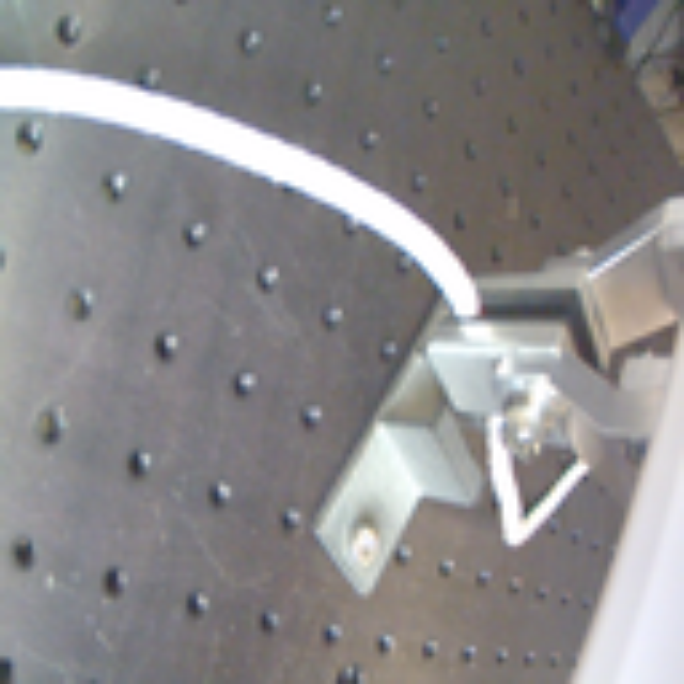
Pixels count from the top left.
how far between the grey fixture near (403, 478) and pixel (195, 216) 9.7 cm
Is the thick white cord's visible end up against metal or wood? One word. Metal
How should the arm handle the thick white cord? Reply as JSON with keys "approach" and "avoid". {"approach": "grip it lightly along the free span, away from the metal parts, and move slowly", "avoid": "kinking it or yanking on the end at the metal bracket"}
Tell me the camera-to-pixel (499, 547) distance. 23.4 cm
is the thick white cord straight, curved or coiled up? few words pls Curved in an arc
